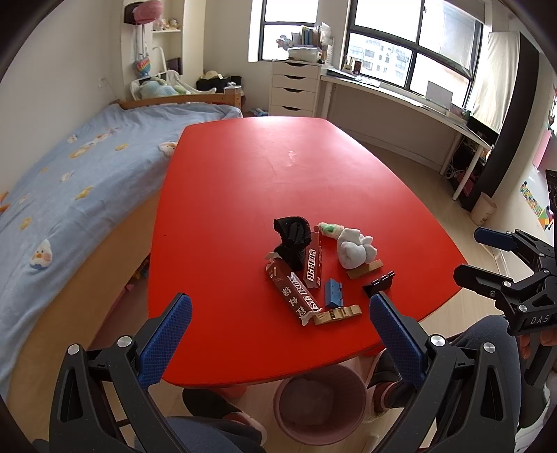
Q1. What's the distance from my viewpoint to the red table at x=244, y=181?
A1. About 38.4 cm.

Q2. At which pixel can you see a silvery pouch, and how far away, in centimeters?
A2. Not in view.

Q3. Find the distance between point x=381, y=98 and the camera.
A3. About 148.1 cm.

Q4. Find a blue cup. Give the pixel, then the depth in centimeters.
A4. Not in view.

Q5. Can the camera see the pink trash bin right now?
A5. Yes.

Q6. Report the depth value at point x=405, y=110.
A6. About 146.6 cm.

